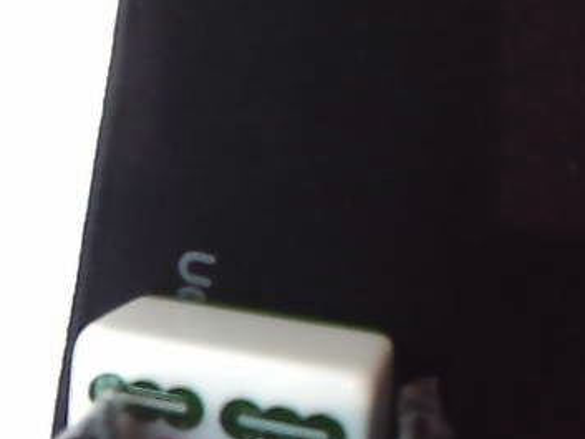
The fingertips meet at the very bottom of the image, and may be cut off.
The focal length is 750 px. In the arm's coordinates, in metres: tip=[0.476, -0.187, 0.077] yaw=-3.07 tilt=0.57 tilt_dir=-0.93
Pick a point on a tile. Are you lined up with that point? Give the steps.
Tile: at (229, 429)
Where the gripper would land: (266, 421)
Offset right in the image ≈ -0.005 m
Offset up in the image ≈ -0.002 m
Image right, in the arm's axes = (cos(yaw), sin(yaw)) = (cos(-3.07), sin(-3.07)) = (-0.997, -0.072)
Image up, in the arm's axes = (-sin(yaw), cos(yaw)) = (0.072, -0.997)
Move = offset right × image right + offset up × image up = -0.005 × (-0.997, -0.072) + (-0.002) × (0.072, -0.997) = (0.005, 0.002) m
Goal = tip + move = (0.476, -0.187) + (0.005, 0.002) = (0.481, -0.185) m
Distance to move = √(0.005² + 0.002²) = 0.005 m
Lined up (within 0.02 m)? 0.005 < 0.02, so yes
